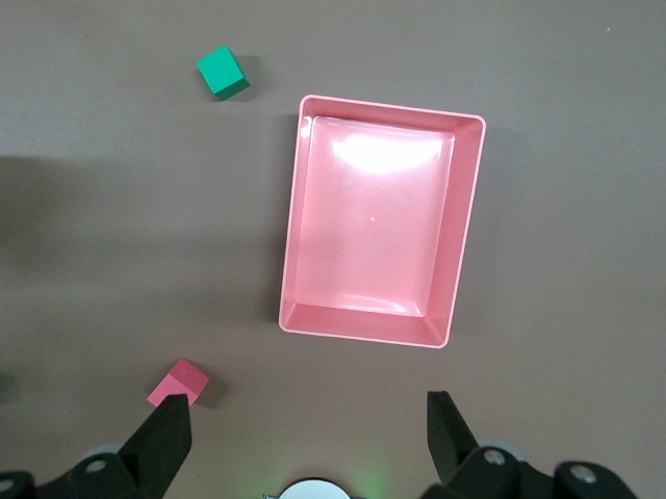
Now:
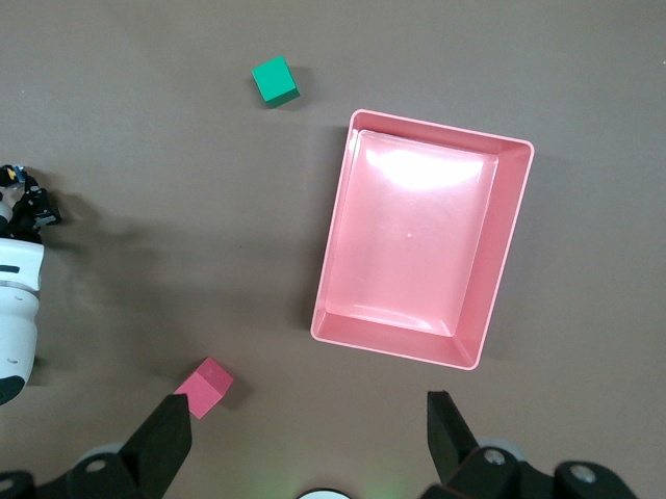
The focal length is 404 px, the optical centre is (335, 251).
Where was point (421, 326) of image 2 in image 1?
[392, 309]
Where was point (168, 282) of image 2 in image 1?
[132, 286]
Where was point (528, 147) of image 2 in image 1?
[479, 121]
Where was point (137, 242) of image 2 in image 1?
[97, 248]
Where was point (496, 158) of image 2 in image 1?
[453, 135]
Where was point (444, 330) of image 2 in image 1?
[415, 310]
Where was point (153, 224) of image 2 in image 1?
[111, 227]
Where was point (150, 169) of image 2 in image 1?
[102, 172]
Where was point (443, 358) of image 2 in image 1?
[414, 338]
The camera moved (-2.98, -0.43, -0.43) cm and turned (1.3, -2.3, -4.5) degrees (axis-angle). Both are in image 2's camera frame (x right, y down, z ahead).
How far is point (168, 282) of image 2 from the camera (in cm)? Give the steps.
Match in image 1: (132, 286)
Lens distortion: small
With the camera's turn undone = (132, 286) rotated by (-1.3, 2.3, 4.5) degrees = (149, 279)
Disparity in x = 149 − 168 = -19 px
Pixels from centre = 149 − 335 = -186 px
Depth = (focal length × move right − pixels from centre × move ahead) / disparity = (404 × (-2.98) − (-186) × (-0.43)) / (-19) = (-1203.92 − 79.98) / (-19) = -1283.9 / (-19) = 67.6 cm
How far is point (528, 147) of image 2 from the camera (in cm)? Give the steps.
Match in image 1: (479, 121)
Lens distortion: small
With the camera's turn undone = (479, 121) rotated by (-1.3, 2.3, 4.5) degrees = (506, 141)
Disparity in x = 506 − 528 = -22 px
Pixels from centre = 506 − 335 = 171 px
Depth = (focal length × move right − pixels from centre × move ahead) / disparity = (404 × (-2.98) − 171 × (-0.43)) / (-22) = (-1203.92 − (-73.53)) / (-22) = -1130.39 / (-22) = 51.4 cm
